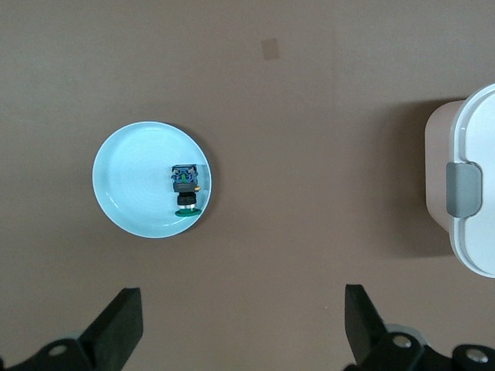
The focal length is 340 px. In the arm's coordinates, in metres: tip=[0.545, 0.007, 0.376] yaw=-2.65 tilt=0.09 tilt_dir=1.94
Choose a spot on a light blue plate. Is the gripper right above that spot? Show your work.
Light blue plate: pixel (135, 193)
Where the gripper would land: (263, 158)
Error right in the image ≈ -0.207 m
Error up in the image ≈ -0.054 m
Image right, in the arm's axes = (cos(yaw), sin(yaw)) = (cos(-2.65), sin(-2.65)) = (-0.882, -0.472)
Image up, in the arm's axes = (-sin(yaw), cos(yaw)) = (0.472, -0.882)
Move = error right · image right + error up · image up = -0.207 · (-0.882, -0.472) + (-0.054) · (0.472, -0.882) = (0.157, 0.145) m
Goal = tip + move = (0.545, 0.007) + (0.157, 0.145) = (0.702, 0.152) m
Distance to move = √(0.157² + 0.145²) = 0.214 m
Lined up (within 0.02 m)? 0.214 ≥ 0.02, so no
